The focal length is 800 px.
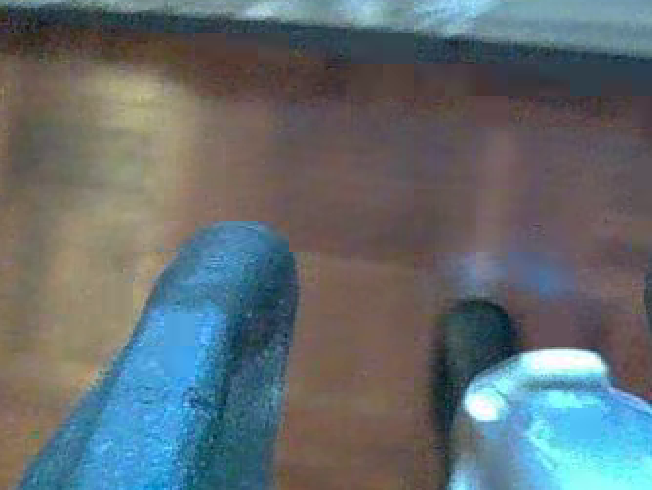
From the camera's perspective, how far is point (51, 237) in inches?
27.11

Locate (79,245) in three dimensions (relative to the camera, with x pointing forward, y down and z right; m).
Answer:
(0.684, 0.000, -0.207)

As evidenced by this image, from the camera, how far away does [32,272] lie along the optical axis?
69.4cm

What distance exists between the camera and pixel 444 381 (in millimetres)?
607

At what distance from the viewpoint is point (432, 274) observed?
0.64 m

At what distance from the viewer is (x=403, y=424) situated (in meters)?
0.65

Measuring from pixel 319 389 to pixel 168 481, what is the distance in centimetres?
60.9

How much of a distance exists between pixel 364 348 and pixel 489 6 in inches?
14.01

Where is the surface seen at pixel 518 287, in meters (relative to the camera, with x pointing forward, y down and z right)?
(0.629, 0.035, 0.157)

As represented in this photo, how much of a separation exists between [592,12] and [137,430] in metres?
0.34

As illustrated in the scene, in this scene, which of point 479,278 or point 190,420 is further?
point 479,278

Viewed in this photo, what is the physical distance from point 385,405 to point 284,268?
1.875 feet

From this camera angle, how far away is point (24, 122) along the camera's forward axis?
2.257 feet

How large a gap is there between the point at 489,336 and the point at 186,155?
289 millimetres

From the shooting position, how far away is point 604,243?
2.023 feet

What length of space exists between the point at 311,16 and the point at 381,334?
1.023 feet

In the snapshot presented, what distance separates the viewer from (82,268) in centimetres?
68.4

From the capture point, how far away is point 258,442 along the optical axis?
0.08 meters

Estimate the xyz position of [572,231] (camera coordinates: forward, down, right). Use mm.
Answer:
(620, -11, 200)
